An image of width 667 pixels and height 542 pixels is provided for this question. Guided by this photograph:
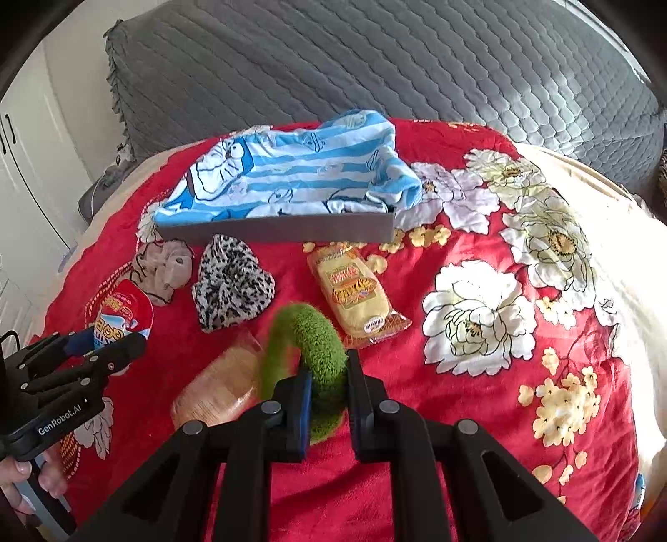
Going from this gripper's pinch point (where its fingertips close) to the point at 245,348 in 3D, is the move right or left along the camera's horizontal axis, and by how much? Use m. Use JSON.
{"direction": "left", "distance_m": 0.066}

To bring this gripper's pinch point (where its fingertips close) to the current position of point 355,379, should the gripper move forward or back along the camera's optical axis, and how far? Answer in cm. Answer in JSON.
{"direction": "back", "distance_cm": 4.1}

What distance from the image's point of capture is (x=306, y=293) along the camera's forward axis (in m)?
0.224

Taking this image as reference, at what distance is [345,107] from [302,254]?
1.557 ft

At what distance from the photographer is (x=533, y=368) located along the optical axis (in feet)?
0.465

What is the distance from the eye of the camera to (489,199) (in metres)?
0.261

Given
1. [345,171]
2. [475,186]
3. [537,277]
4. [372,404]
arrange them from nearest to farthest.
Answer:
[372,404]
[537,277]
[475,186]
[345,171]

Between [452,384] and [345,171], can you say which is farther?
[345,171]

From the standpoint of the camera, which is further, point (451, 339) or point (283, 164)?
point (283, 164)

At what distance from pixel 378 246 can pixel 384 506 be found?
0.224 meters

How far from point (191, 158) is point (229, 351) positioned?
1.617ft

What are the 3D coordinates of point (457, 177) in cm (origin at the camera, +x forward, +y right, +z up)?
(29.2, 17.1, 15.4)

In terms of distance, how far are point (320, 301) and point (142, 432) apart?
206mm

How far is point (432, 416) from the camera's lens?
14.9 cm

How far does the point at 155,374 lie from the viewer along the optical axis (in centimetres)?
19.4

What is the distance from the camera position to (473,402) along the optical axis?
14.3 cm

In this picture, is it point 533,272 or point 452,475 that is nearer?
point 452,475

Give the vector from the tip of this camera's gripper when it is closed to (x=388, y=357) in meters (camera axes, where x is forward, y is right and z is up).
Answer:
(0.047, 0.040, -0.011)

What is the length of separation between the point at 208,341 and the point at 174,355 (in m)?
0.042

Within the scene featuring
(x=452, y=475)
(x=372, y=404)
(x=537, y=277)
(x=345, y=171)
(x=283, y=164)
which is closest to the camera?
(x=452, y=475)

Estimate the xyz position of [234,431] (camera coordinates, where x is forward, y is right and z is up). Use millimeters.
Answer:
(66, -30, -43)

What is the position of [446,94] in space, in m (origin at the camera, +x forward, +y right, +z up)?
(0.430, 0.275, 0.470)

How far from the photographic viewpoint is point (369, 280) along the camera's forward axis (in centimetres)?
19.8

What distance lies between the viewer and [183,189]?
12.11 inches

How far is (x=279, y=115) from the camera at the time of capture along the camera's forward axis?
1.739 feet

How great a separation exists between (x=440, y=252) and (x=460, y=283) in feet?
0.116

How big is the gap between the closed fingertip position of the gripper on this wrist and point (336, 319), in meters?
0.077
